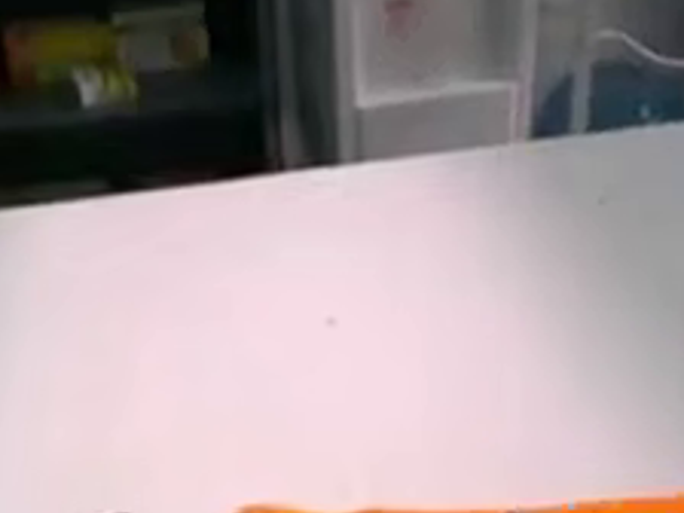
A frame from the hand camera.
what is distance of the spot at (367,248) to the camera
39.4 cm.
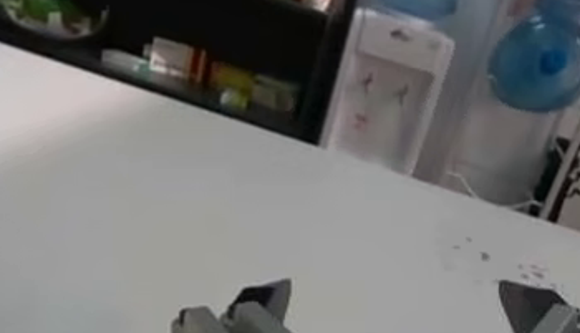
what is distance of the spot at (396,24) to the camera
149.4 cm.
